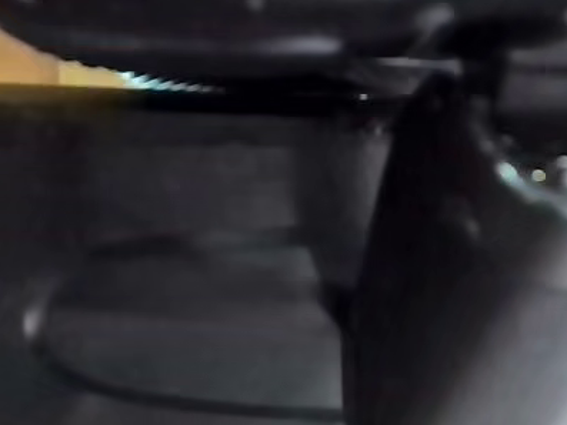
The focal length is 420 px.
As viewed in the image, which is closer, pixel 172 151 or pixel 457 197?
pixel 457 197

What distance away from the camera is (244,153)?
3.14 inches

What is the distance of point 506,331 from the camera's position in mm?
46

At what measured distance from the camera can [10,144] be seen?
0.081 m

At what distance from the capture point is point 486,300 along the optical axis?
46 mm

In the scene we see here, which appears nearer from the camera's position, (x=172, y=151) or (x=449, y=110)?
(x=449, y=110)

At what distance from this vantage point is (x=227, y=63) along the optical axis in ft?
0.182

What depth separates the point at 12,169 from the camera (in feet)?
0.272

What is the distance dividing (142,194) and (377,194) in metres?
0.046

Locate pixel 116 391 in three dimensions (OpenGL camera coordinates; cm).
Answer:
(-3.6, -3.9, -9.9)

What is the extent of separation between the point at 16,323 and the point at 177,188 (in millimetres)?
46

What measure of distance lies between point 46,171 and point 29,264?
0.067 feet

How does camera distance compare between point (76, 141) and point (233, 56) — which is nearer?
point (233, 56)

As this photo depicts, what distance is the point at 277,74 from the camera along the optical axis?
0.209ft

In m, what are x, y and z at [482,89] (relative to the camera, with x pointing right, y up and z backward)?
(0.021, 0.013, -0.045)

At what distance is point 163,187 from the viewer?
0.271 feet

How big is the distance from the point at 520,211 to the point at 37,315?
92mm

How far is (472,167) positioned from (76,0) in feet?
0.157

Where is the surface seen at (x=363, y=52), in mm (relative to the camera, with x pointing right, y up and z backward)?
(10, 18, -49)

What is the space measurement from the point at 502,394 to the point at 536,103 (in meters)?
0.033

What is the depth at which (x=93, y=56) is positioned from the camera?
0.199 ft
